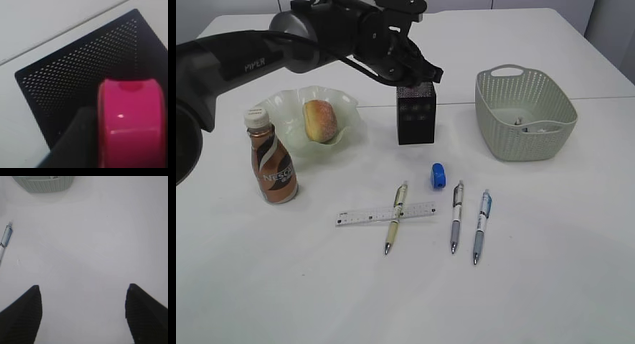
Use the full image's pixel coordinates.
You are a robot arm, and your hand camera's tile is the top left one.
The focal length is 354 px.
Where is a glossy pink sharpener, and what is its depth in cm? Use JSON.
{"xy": [132, 157], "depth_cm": 10.1}
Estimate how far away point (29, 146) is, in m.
0.262
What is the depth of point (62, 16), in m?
0.315
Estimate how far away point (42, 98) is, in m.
0.171
